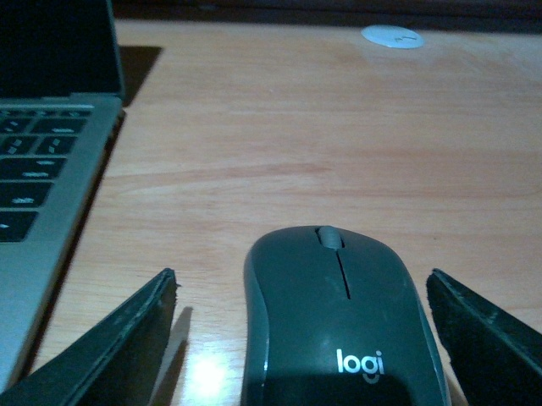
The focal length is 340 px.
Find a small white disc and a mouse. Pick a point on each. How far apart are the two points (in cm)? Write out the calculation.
Small white disc: at (391, 35), depth: about 37.9 cm
Mouse: at (339, 331), depth: about 9.0 cm
Offset in the image plane: about 25.7 cm
Depth offset = 37.9 - 9.0 = 28.9 cm
Total distance = sqrt(offset in the image plane^2 + depth offset^2) = sqrt(25.7^2 + 28.9^2) = 38.7 cm
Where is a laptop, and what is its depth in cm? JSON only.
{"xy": [42, 169], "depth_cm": 16.4}
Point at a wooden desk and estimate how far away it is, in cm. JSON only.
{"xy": [279, 152], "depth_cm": 20.7}
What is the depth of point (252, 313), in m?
0.101
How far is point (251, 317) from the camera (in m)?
0.100
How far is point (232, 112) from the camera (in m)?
0.239
